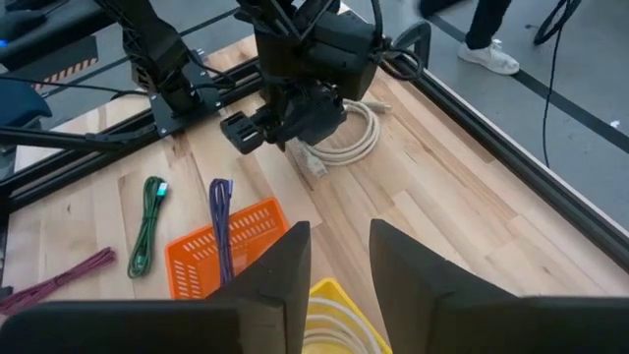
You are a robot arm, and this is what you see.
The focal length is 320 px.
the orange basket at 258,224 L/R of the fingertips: left
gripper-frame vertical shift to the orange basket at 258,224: 151 mm down
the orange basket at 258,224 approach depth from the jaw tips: 283 mm
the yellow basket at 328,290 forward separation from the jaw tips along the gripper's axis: 180 mm
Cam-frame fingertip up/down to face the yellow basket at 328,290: down
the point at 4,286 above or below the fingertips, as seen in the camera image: below
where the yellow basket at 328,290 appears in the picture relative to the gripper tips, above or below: below
